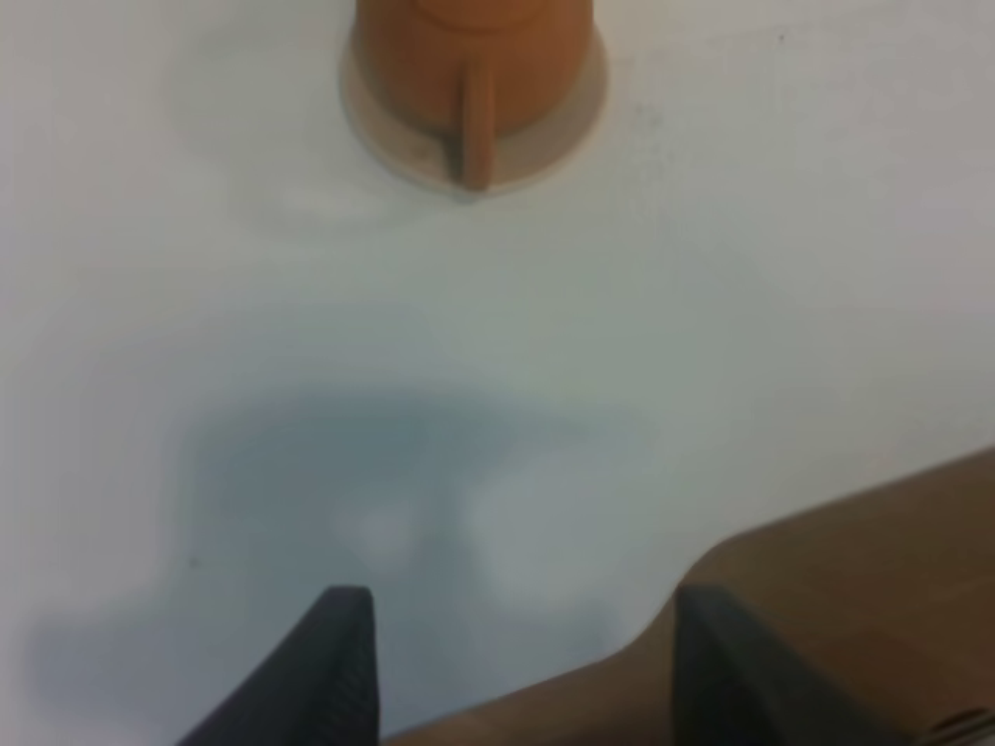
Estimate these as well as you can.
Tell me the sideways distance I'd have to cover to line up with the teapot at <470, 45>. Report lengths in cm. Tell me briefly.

Just about 1.4 centimeters left.

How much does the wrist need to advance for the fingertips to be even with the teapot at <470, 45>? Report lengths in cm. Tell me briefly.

Still 23.4 centimeters.

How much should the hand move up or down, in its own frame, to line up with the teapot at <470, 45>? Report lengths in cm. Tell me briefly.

Roughly 5.4 centimeters up.

